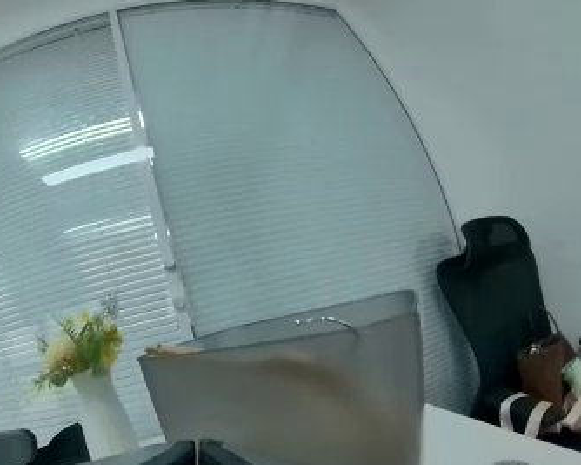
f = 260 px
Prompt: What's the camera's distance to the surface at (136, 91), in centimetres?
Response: The distance from the camera to the surface at (136, 91) is 77.1cm.

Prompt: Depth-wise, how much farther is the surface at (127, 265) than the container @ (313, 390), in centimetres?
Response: How much farther the surface at (127, 265) is than the container @ (313, 390) from the camera: 39.5cm.

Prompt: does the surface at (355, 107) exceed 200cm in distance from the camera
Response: No

